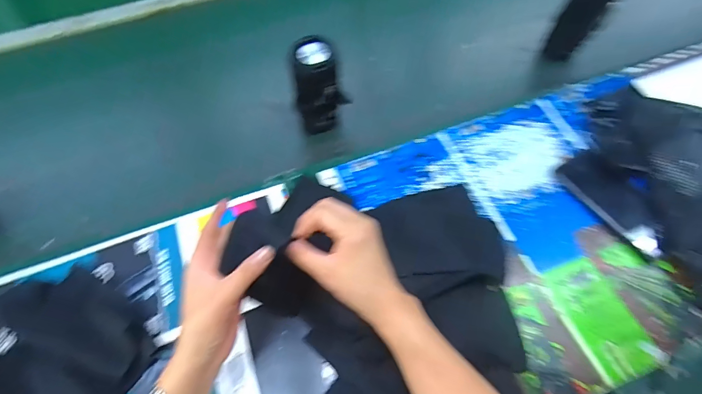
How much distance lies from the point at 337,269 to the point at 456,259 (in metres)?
0.150

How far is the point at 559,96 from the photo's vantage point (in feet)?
1.912

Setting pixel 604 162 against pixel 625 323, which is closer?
pixel 625 323

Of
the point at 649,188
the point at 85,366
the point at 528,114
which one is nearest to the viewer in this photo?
the point at 85,366

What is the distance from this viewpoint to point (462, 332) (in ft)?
1.390

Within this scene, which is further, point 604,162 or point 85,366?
point 604,162

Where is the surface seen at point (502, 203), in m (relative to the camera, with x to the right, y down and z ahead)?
(0.205, 0.008, 0.502)

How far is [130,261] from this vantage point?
46.6 cm

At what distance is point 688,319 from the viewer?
0.419 meters

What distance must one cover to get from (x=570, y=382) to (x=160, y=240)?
51.3 centimetres

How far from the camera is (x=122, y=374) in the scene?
1.271 ft

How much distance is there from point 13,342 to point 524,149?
27.40 inches

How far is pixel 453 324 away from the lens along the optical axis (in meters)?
0.430

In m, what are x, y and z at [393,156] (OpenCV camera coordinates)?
(0.062, -0.060, 0.542)

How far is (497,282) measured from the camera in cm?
44.5

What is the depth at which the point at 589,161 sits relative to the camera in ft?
1.710

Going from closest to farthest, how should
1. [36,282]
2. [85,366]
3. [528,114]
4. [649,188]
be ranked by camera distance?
[85,366]
[36,282]
[649,188]
[528,114]

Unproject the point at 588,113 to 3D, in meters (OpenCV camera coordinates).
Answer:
(0.354, -0.125, 0.556)

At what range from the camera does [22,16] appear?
0.959m

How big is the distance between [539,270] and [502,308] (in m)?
0.070

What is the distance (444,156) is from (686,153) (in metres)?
0.299

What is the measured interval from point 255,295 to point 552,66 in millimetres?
626

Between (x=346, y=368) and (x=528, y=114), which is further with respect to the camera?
(x=528, y=114)
